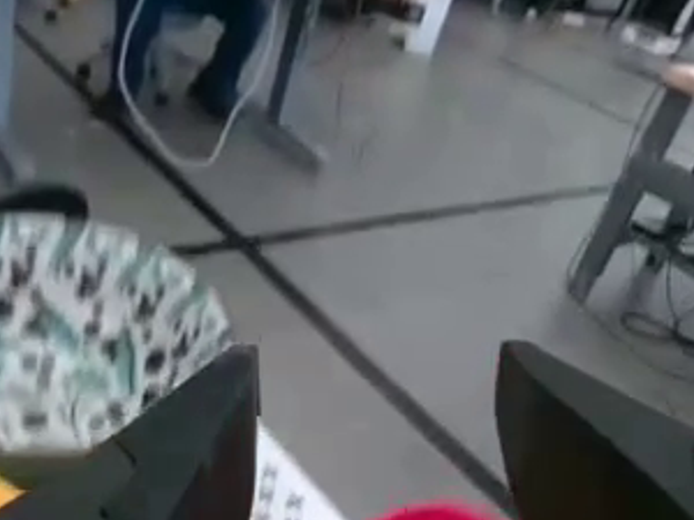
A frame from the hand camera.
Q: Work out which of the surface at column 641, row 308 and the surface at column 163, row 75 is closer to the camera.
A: the surface at column 641, row 308
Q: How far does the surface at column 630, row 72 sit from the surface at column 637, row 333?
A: 11.6 feet
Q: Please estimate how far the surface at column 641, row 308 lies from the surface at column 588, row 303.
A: 0.7 feet
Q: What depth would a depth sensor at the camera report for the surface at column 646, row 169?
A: 8.0 feet
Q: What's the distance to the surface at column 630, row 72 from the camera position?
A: 18.0 feet
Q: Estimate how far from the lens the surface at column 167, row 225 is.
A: 7.7 feet
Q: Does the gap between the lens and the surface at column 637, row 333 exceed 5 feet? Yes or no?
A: yes
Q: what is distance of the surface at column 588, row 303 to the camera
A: 8.7 feet
